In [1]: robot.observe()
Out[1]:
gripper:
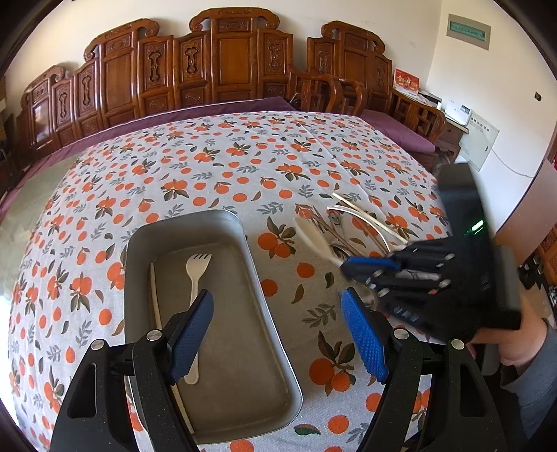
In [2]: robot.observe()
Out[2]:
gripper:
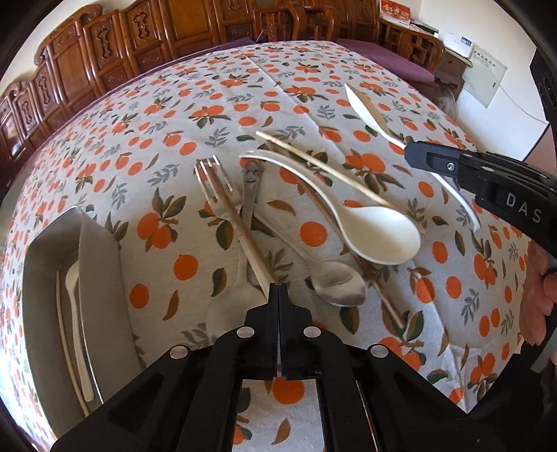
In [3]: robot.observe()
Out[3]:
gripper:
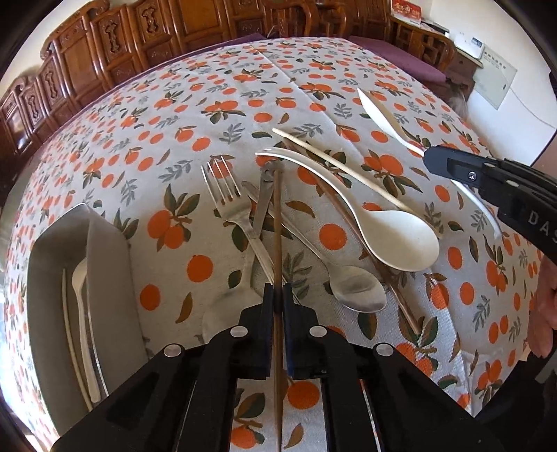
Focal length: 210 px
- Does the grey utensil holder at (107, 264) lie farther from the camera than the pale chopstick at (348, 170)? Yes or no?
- No
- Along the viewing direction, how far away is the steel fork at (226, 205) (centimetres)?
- 17.1cm
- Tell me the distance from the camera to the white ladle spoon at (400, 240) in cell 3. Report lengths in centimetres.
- 13.9cm
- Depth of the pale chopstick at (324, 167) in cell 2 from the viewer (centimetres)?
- 18.7cm
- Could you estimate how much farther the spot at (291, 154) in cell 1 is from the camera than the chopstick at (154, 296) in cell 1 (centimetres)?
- 22.1cm
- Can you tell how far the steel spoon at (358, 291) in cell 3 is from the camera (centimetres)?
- 13.2cm
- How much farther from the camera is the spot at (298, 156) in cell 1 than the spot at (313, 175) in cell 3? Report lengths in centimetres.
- 23.5cm
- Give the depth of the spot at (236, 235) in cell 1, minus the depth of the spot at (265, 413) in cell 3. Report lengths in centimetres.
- 13.3cm
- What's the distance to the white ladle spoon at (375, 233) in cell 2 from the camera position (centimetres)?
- 15.0cm
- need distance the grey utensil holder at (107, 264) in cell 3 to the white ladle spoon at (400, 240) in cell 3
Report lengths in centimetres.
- 21.4cm
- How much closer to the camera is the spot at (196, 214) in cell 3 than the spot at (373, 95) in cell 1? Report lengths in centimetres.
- 103.7cm
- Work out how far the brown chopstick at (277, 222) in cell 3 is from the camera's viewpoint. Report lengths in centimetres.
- 16.3cm
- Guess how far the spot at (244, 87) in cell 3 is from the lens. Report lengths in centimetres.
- 25.8cm
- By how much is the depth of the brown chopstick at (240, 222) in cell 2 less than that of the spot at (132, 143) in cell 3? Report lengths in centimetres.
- 6.0cm
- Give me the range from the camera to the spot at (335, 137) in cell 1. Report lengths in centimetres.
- 51.0cm
